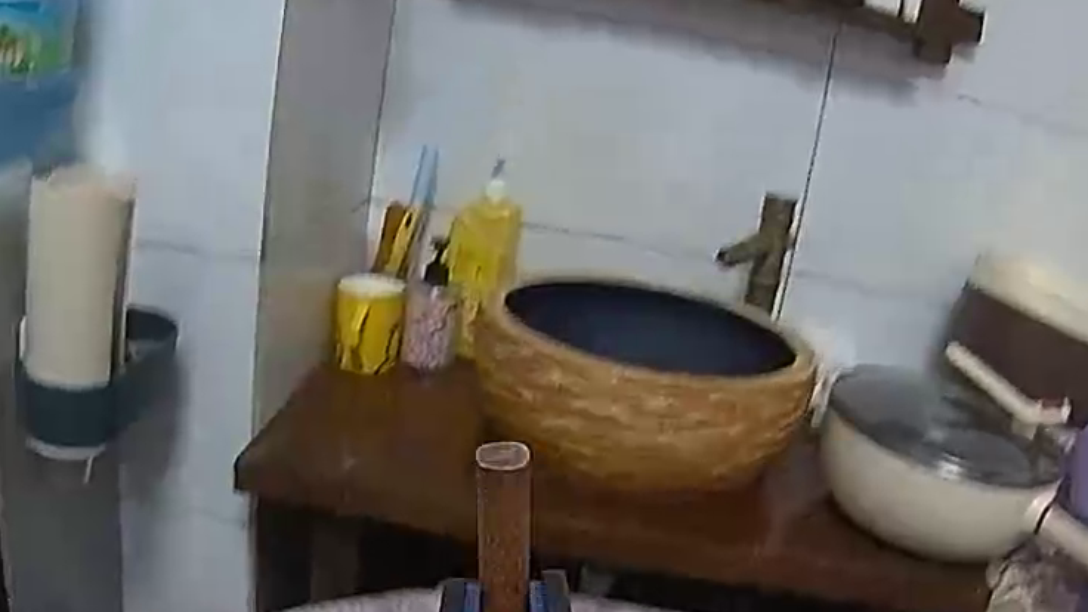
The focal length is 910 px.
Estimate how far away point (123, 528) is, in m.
0.996
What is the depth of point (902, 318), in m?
1.205
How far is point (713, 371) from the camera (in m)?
1.086
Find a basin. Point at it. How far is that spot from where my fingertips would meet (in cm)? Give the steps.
Where the fingertips would meet: at (500, 606), depth: about 13.1 cm
Basin: at (634, 386), depth: about 83.0 cm
Forward = object depth - fingertip depth = 83.0 - 13.1 = 69.9 cm
Right of the fingertips: about 12.2 cm
Down from the fingertips: about -2.0 cm
Distance = sqrt(forward^2 + right^2 + down^2) = sqrt(69.9^2 + 12.2^2 + (-2.0)^2) = 71.0 cm
